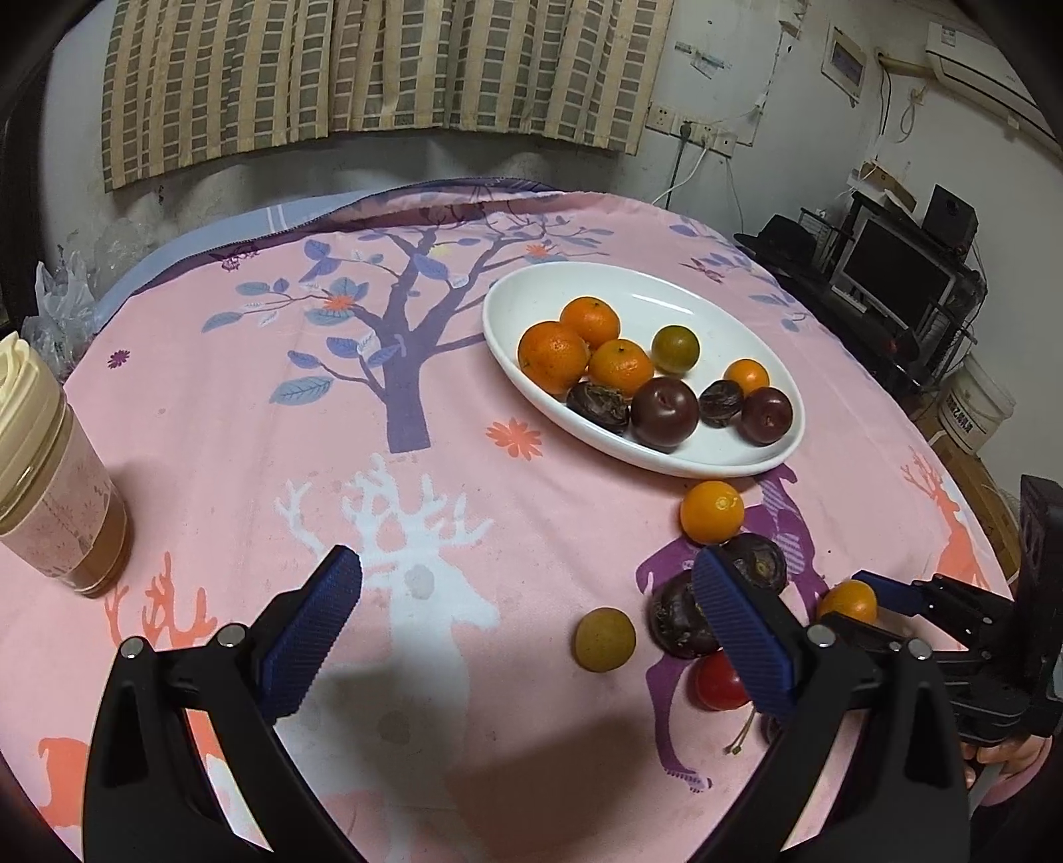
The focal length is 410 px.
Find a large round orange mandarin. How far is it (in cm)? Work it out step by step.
Location: (551, 352)
Edges: (524, 333), (580, 377)
Span in the image = sqrt((580 - 524)**2 + (377 - 333)**2) = 71 px
Physical span ~ 4.2 cm
Distance from the camera = focal length * physical span / span in the image = 410 * 4.2 / 71 = 24.3 cm
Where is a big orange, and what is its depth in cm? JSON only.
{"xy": [622, 366], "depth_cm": 24.9}
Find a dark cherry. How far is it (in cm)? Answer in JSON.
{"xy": [662, 405], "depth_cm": 21.9}
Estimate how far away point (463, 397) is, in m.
0.25
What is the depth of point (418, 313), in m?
0.31
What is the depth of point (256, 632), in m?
0.07
